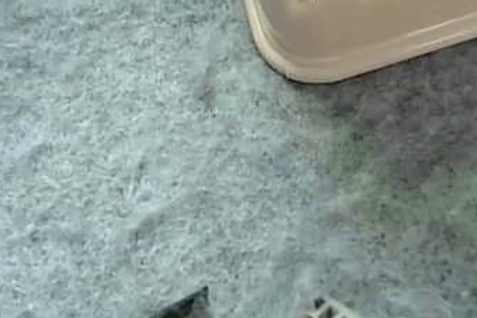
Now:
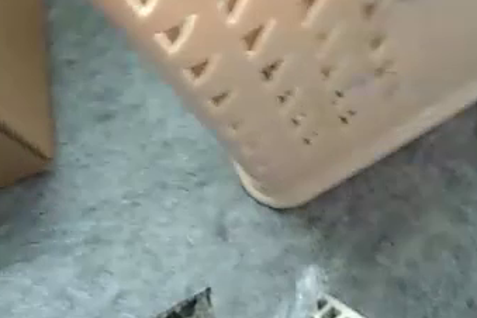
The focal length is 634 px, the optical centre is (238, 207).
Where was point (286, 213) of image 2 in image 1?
[305, 89]
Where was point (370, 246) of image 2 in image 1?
[417, 167]
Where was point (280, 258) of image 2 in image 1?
[283, 152]
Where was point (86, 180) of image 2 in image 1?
out of view
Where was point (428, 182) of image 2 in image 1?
out of view
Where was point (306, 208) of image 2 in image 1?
[334, 89]
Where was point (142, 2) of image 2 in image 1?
out of view
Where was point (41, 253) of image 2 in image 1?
out of view
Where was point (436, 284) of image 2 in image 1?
out of view
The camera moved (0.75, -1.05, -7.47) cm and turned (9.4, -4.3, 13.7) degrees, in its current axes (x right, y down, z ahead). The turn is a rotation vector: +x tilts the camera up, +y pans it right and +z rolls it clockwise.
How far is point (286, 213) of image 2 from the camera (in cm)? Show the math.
Same point in image 1: (305, 89)
Lens distortion: small
Corrected for the turn = (305, 89) rotated by (-9.4, 4.3, -13.7) degrees = (334, 175)
Parallax in x = 334 - 286 = 48 px
Pixels from centre = 334 - 238 = 96 px
Depth = (focal length × move right - pixels from centre × move ahead) / parallax = (634 × 0.75 - 96 × (-7.47)) / 48 = (475.5 - (-717.12)) / 48 = 1192.62 / 48 = 24.8 cm
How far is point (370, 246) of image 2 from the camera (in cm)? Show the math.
Same point in image 1: (417, 167)
Lens distortion: small
Corrected for the turn = (417, 167) rotated by (-9.4, 4.3, -13.7) degrees = (466, 223)
Parallax in x = 466 - 370 = 96 px
Pixels from centre = 466 - 238 = 228 px
Depth = (focal length × move right - pixels from centre × move ahead) / parallax = (634 × 0.75 - 228 × (-7.47)) / 96 = (475.5 - (-1703.16)) / 96 = 2178.66 / 96 = 22.7 cm
